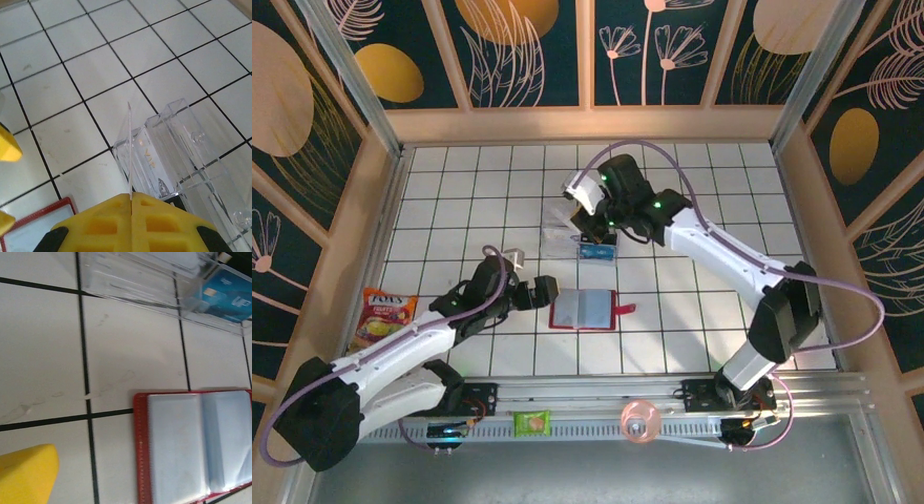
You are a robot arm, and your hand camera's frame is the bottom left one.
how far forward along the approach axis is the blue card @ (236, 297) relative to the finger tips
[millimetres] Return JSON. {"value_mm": 159}
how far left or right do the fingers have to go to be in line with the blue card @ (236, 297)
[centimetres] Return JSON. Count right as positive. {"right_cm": 8.0}
